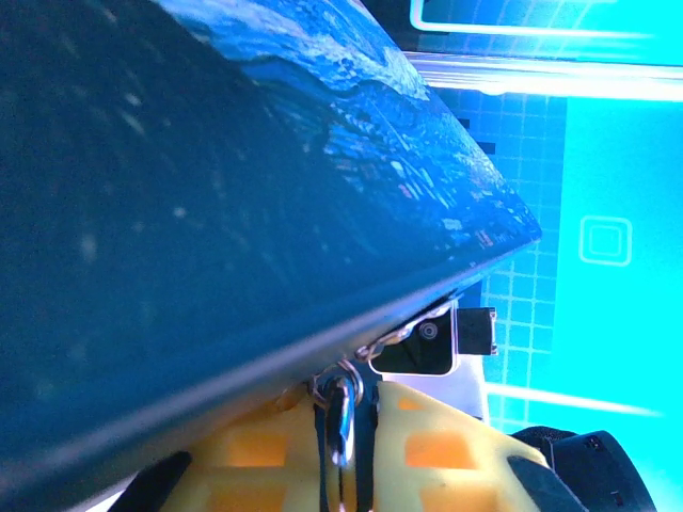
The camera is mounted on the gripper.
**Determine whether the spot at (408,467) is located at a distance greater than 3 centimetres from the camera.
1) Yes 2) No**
1) Yes

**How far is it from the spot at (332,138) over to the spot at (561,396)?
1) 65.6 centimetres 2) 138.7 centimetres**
1) 65.6 centimetres

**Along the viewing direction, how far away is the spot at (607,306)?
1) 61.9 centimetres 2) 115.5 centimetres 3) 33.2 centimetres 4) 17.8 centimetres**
1) 61.9 centimetres

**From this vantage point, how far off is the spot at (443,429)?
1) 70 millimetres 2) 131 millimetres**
1) 70 millimetres

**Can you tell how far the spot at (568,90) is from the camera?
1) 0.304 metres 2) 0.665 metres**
2) 0.665 metres

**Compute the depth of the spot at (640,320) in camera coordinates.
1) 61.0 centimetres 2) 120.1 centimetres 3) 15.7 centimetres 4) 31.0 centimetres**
1) 61.0 centimetres

